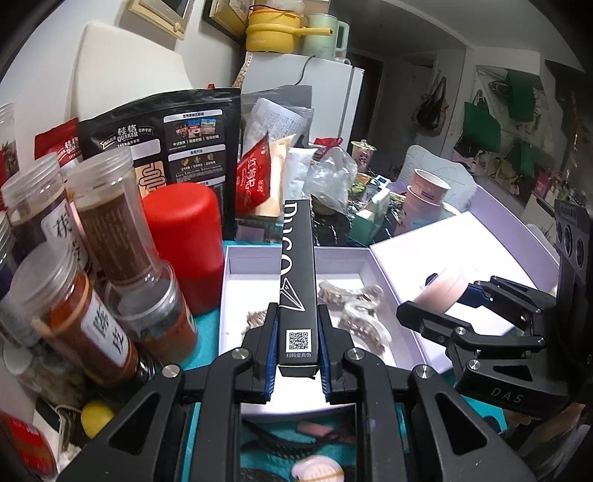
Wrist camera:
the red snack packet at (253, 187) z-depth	0.36 m.
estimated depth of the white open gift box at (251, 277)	0.34 m.
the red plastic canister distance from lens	0.20 m.
